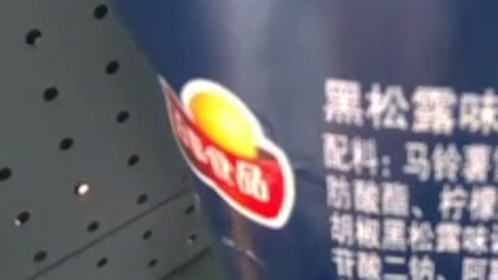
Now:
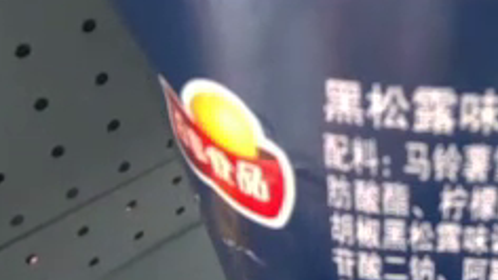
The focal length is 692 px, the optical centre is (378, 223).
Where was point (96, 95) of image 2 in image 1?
[60, 159]
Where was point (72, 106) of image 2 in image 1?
[37, 172]
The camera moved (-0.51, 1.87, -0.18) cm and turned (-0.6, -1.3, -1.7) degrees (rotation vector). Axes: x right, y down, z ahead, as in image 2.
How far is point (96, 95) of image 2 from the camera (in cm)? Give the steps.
Same point in image 1: (60, 159)
Lens distortion: small
Without the rotation = (60, 159) rotated by (0.6, 1.3, 1.7) degrees = (81, 143)
Parallax in y = 143 − 95 = 48 px
Pixels from centre = 143 − 223 = -80 px
Depth = (focal length × move down − pixels from centre × move ahead) / parallax = (692 × 1.87 − (-80) × (-0.18)) / 48 = (1294.04 − 14.4) / 48 = 1279.64 / 48 = 26.7 cm
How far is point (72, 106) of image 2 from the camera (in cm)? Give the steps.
Same point in image 1: (37, 172)
Lens distortion: small
Without the rotation = (37, 172) rotated by (0.6, 1.3, 1.7) degrees = (58, 156)
Parallax in y = 156 − 106 = 50 px
Pixels from centre = 156 − 223 = -67 px
Depth = (focal length × move down − pixels from centre × move ahead) / parallax = (692 × 1.87 − (-67) × (-0.18)) / 50 = (1294.04 − 12.06) / 50 = 1281.98 / 50 = 25.6 cm
